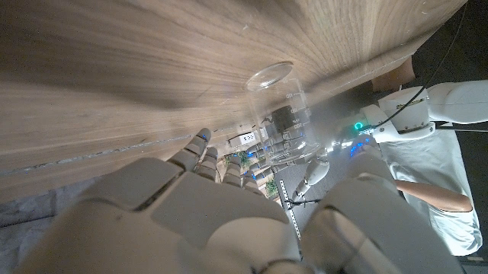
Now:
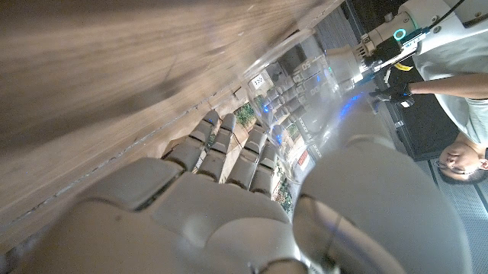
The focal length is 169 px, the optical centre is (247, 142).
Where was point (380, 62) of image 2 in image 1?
[345, 140]
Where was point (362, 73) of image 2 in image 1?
[333, 146]
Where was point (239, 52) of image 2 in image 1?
[246, 102]
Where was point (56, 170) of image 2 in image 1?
[89, 134]
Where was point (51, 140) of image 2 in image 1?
[118, 105]
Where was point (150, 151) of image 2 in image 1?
hidden
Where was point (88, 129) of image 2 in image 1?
[136, 110]
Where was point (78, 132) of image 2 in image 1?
[131, 108]
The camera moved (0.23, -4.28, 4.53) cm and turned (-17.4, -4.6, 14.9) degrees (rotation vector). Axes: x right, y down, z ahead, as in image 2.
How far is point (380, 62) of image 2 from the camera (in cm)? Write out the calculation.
In image 1: (345, 140)
Lens distortion: small, but non-square pixels can throw off triangulation
Estimated depth ≈ 24.3 cm
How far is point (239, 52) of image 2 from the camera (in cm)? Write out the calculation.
In image 1: (246, 102)
Lens distortion: small, but non-square pixels can throw off triangulation
Estimated depth ≈ 21.2 cm
